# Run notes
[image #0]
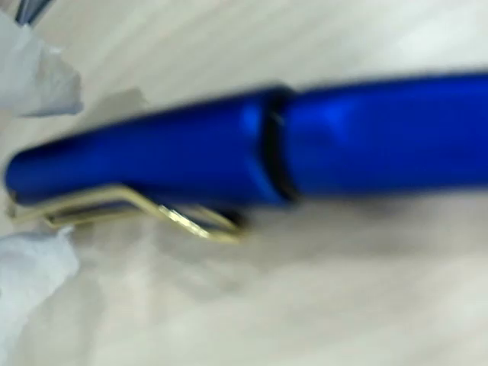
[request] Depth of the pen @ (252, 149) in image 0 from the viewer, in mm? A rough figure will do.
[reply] 40 millimeters
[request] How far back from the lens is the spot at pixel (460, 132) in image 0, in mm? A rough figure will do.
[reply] 32 millimeters
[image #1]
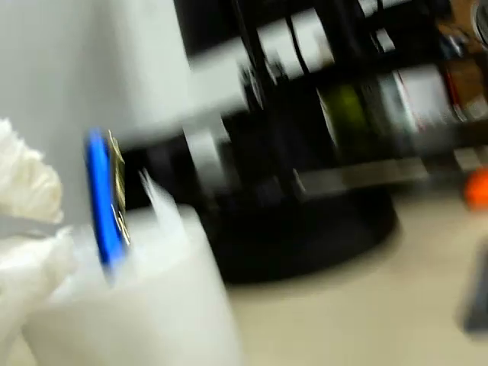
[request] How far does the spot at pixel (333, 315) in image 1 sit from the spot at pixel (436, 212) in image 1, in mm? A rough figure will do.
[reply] 128 millimeters
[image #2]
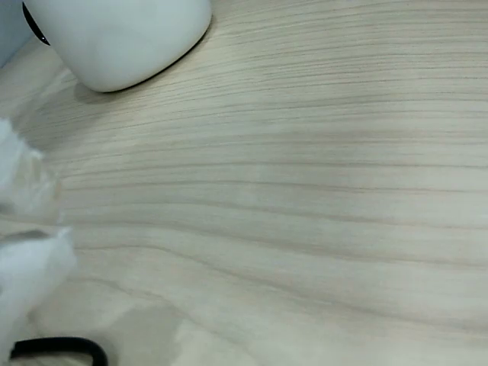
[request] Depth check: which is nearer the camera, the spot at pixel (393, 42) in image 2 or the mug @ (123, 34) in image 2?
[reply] the spot at pixel (393, 42) in image 2
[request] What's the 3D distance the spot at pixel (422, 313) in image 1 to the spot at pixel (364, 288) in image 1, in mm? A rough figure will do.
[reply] 47 millimeters
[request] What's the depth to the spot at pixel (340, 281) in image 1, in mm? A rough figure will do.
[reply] 251 millimeters
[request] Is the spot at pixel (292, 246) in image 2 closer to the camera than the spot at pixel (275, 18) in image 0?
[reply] no
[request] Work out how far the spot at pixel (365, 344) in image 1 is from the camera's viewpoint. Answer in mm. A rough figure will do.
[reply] 184 millimeters
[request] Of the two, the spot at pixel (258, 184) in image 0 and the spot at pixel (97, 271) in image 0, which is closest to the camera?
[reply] the spot at pixel (258, 184) in image 0
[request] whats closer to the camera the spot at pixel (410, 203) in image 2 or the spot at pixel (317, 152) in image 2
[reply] the spot at pixel (410, 203) in image 2
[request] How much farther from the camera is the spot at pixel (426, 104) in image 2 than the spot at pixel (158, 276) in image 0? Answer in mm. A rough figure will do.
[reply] 62 millimeters
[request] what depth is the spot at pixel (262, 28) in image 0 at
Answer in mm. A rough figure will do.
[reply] 56 millimeters
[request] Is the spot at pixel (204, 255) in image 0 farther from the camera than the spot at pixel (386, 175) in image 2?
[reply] no
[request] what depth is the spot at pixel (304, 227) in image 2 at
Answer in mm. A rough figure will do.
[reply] 107 millimeters
